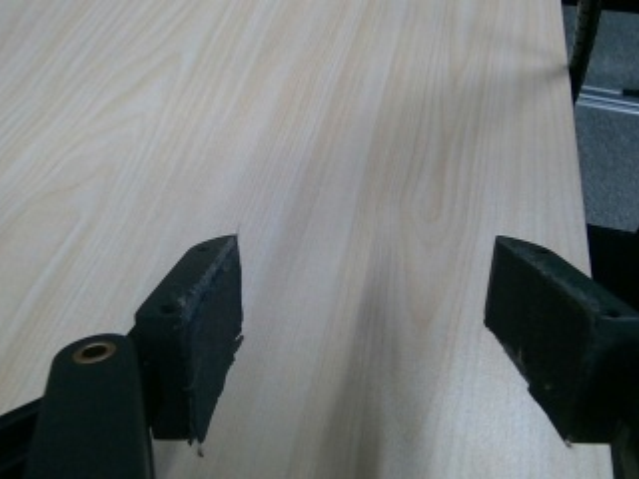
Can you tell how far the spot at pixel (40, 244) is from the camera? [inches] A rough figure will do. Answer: Roughly 8 inches from the viewpoint.
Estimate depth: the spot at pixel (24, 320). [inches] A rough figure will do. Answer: Close to 7 inches.
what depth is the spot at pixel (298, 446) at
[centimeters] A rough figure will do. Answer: Somewhere near 15 centimeters.
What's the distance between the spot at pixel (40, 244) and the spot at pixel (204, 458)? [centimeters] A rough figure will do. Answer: Just about 12 centimeters.
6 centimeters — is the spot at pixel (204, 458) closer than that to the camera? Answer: No.
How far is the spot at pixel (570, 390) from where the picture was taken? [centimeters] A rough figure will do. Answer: The depth is 7 centimeters.
